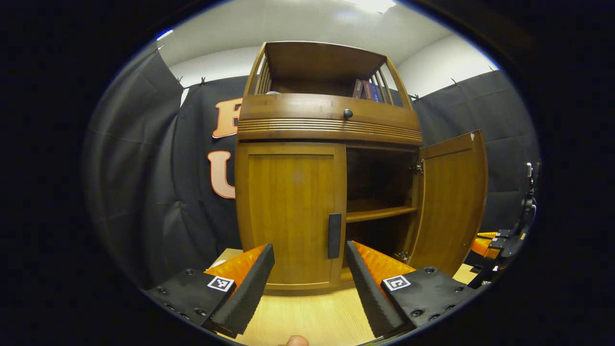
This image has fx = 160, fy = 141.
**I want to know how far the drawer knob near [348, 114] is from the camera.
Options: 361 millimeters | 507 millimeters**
361 millimeters

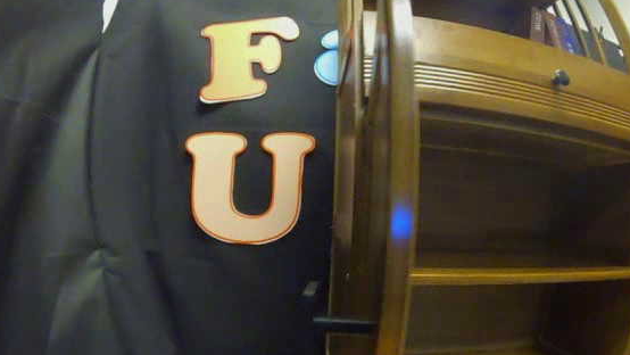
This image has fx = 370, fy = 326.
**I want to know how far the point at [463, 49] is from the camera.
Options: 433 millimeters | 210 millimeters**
433 millimeters

